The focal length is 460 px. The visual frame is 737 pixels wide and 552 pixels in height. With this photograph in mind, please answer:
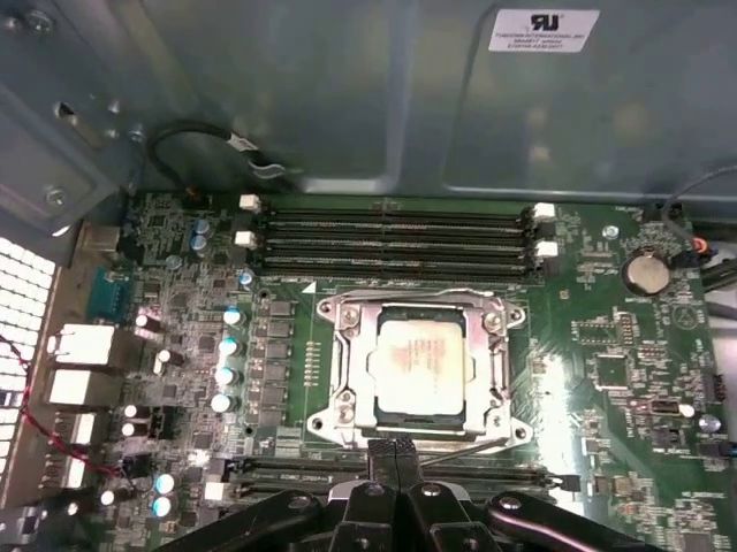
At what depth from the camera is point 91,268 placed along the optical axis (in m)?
0.22

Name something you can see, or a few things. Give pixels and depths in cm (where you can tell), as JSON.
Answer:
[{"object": "thin wire locking lever", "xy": [466, 450]}, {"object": "cpu cover", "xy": [347, 385], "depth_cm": 21.5}]

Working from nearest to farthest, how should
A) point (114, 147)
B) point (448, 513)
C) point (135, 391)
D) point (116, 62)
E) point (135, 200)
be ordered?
point (448, 513), point (116, 62), point (114, 147), point (135, 391), point (135, 200)

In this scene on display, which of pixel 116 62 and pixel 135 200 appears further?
pixel 135 200

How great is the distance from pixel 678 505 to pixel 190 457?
22.1cm

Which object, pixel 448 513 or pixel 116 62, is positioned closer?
pixel 448 513

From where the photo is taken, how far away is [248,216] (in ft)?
0.74

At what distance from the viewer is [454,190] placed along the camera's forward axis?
0.24 meters

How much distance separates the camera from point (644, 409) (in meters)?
0.21

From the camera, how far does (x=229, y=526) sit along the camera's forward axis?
0.313 feet

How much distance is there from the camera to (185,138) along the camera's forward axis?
0.20 meters

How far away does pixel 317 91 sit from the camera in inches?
6.85

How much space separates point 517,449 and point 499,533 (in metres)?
0.11

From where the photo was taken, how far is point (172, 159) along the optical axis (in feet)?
0.71

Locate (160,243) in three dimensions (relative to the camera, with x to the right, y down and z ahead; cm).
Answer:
(-10.9, -2.0, 24.1)

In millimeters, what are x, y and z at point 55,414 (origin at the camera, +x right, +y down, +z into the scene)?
(-137, 59, 199)

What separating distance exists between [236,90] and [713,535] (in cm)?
27.3

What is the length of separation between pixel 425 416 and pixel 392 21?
0.16 metres
